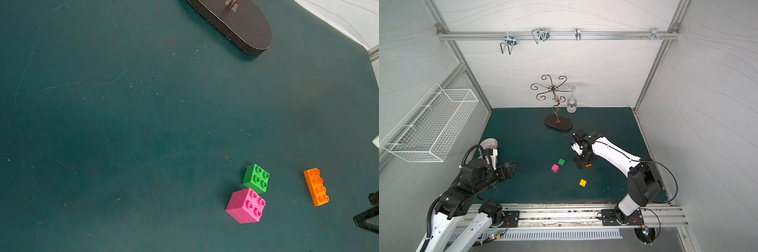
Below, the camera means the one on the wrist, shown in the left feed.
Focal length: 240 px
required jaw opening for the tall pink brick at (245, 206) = 0.045 metres
